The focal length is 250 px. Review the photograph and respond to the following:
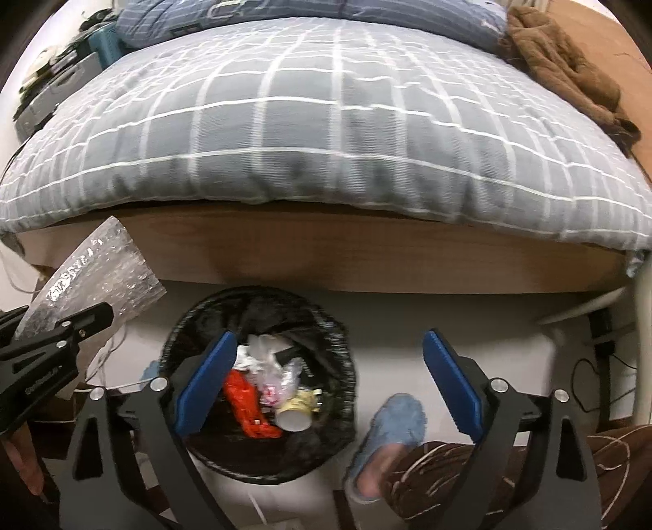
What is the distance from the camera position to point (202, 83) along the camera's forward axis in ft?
0.45

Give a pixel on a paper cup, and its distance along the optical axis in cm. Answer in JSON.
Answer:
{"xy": [296, 414], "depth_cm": 40.3}

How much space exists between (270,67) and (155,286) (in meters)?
0.19

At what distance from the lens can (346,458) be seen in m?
0.46

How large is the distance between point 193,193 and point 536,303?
91.2 cm

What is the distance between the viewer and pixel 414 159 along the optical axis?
0.490 feet

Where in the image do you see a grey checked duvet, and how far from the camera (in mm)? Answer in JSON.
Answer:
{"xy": [326, 143], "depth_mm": 145}

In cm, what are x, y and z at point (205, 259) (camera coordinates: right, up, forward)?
(-15.8, 0.7, 28.6)

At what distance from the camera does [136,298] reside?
147mm

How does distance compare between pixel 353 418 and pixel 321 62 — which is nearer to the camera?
pixel 321 62

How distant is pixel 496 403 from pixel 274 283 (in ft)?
1.04

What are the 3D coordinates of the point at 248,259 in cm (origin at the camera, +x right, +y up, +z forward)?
(-9.7, 0.8, 28.3)

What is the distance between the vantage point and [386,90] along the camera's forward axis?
0.15m

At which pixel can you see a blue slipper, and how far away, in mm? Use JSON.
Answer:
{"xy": [391, 424], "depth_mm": 439}

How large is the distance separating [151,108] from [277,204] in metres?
0.15

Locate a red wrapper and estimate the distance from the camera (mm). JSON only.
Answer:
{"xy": [245, 404], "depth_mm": 372}

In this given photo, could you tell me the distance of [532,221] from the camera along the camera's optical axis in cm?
16.6

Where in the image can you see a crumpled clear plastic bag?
(267,359)

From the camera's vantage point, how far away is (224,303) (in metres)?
0.35

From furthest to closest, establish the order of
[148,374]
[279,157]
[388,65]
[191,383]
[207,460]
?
[148,374] → [207,460] → [388,65] → [279,157] → [191,383]

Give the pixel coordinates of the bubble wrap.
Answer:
[98, 277]

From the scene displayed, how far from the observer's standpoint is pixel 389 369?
536 millimetres

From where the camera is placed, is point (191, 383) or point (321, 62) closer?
point (191, 383)
